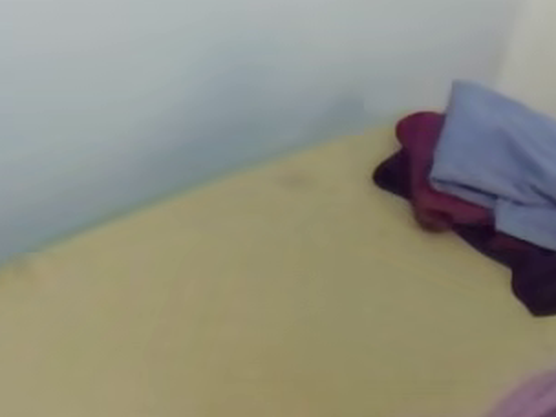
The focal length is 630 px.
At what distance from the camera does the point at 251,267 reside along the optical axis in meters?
0.555

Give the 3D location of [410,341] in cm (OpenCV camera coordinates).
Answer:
(10.9, 11.0, 50.6)

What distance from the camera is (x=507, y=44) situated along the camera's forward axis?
104.1 cm

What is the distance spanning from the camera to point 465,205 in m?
0.596

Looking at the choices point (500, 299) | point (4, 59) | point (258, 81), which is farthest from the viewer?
point (258, 81)

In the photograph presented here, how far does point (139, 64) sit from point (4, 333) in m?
0.267

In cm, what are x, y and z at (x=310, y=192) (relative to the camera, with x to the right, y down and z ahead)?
(3.3, -1.6, 65.0)

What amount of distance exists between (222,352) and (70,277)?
0.501ft

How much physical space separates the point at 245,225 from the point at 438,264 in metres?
0.186

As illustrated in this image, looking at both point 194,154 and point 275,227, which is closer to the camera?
point 275,227

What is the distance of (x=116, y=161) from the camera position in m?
0.613

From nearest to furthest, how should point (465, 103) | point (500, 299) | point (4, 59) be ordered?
point (4, 59) < point (500, 299) < point (465, 103)

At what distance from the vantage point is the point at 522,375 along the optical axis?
48.6 centimetres

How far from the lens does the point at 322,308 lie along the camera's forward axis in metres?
0.526

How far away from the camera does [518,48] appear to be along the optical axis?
1.072 meters

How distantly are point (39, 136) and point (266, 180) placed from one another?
239mm

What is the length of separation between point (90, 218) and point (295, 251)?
214 mm

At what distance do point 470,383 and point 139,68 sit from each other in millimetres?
406

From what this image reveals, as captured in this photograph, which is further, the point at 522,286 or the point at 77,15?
the point at 522,286

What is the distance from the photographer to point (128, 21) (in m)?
0.538

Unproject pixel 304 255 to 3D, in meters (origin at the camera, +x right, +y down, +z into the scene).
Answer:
(0.024, 0.042, 0.576)

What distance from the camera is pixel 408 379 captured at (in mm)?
474
